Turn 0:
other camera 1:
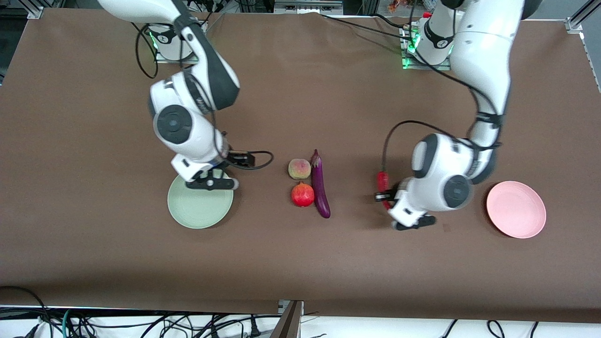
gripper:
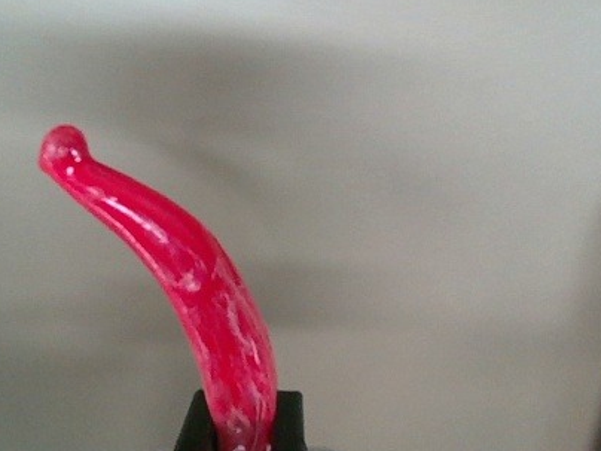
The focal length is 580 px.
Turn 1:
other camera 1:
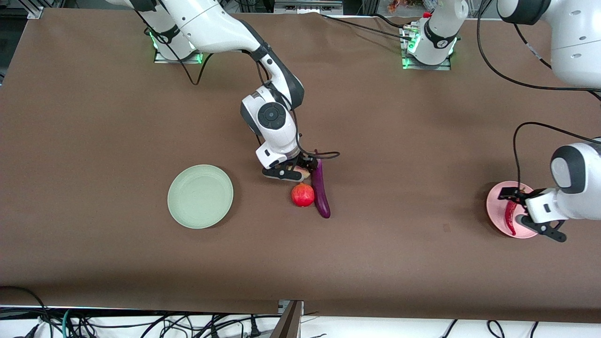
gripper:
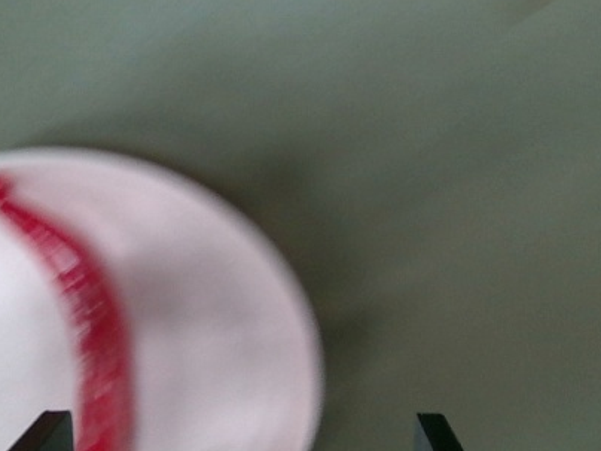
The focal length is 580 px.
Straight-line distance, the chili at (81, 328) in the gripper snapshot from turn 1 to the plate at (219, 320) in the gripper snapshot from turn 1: six centimetres.
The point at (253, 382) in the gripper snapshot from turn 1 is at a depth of twenty-six centimetres.
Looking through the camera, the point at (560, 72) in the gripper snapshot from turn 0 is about twenty-four centimetres away.
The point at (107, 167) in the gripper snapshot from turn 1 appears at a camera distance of twenty-one centimetres.
